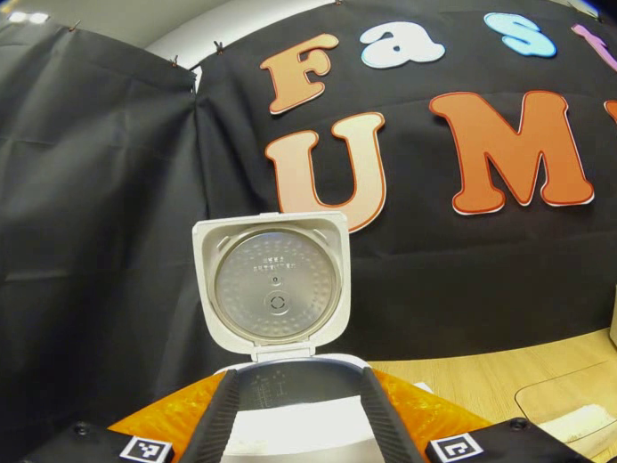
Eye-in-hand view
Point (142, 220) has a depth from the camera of 723 mm.
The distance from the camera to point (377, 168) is 607 mm.
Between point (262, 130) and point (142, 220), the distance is 476 mm.
